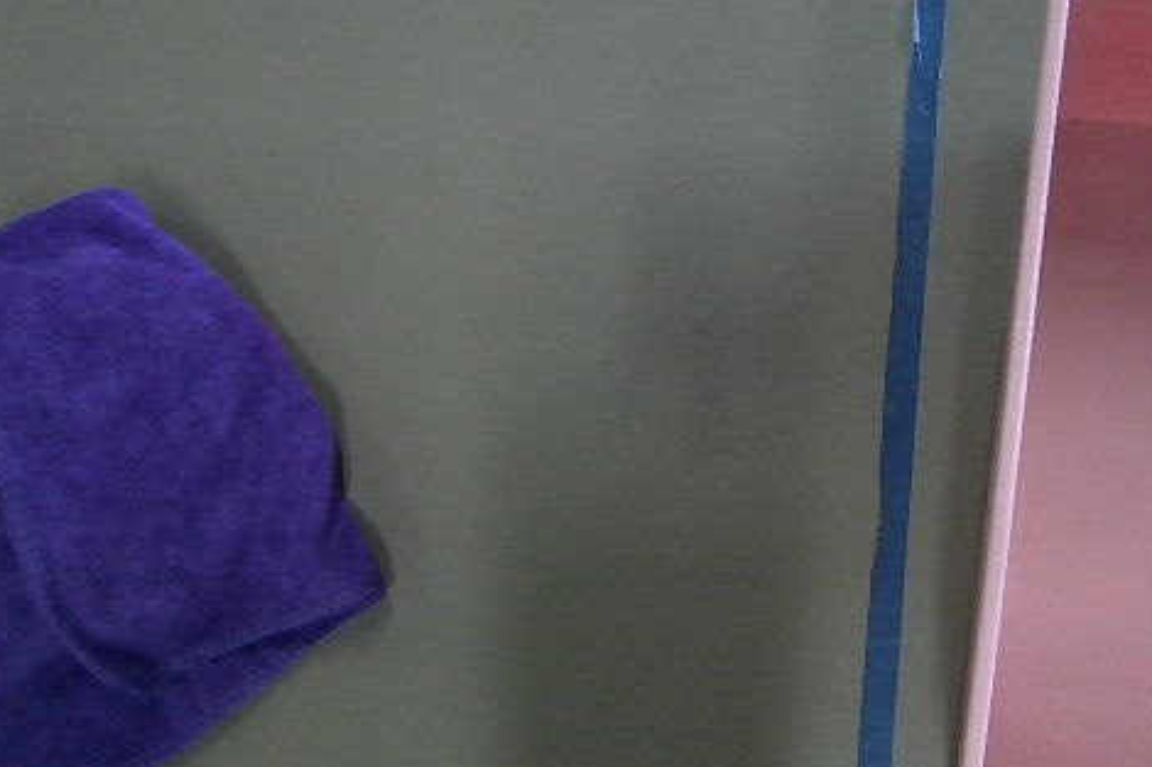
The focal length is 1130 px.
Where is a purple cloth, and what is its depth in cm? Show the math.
Location: (136, 528)
Opposite edges: (5, 228), (181, 748)
Apparent size = √((181 - 5)² + (748 - 228)²) = 549 px
True size ≈ 17.8 cm
Depth = focal length × true size / apparent size = 1130 × 17.8 / 549 = 36.6 cm
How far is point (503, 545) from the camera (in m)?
0.363
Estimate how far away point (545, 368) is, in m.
0.366
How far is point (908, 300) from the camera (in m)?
0.349
